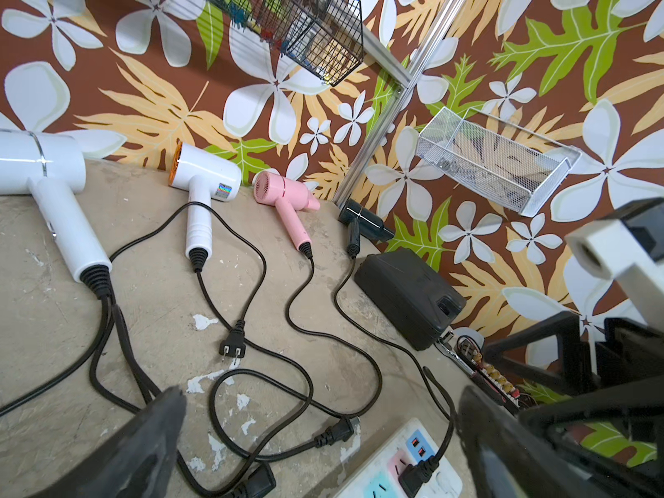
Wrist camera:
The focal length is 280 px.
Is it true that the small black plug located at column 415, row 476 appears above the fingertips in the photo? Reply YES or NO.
NO.
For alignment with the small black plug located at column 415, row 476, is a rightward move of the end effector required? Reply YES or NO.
YES.
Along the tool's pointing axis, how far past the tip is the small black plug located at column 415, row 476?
The axial distance from the jaws to the small black plug located at column 415, row 476 is 8.7 centimeters.
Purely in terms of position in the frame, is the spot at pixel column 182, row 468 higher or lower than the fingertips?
In the frame, the spot at pixel column 182, row 468 appears lower than the fingertips.
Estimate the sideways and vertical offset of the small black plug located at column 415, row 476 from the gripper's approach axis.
The in-plane displacement from the gripper axis to the small black plug located at column 415, row 476 amounts to 8.9 centimeters to the right and 22.8 centimeters down.
